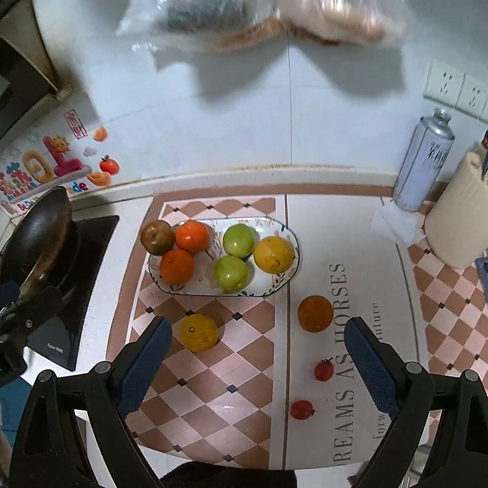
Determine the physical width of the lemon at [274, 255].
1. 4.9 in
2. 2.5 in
2
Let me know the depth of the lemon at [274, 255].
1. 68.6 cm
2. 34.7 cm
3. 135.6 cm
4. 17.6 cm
2
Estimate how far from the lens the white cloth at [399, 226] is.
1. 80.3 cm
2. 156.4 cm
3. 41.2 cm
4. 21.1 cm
3
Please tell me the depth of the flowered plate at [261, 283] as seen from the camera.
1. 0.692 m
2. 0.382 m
2
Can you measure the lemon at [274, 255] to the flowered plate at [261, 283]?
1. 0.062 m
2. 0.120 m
1
